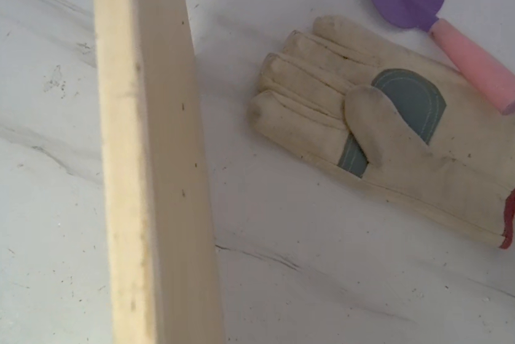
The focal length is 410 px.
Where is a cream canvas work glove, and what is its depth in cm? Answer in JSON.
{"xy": [370, 109], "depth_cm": 36.5}
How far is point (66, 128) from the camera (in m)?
0.40
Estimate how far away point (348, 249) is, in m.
0.36
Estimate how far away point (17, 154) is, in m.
0.40
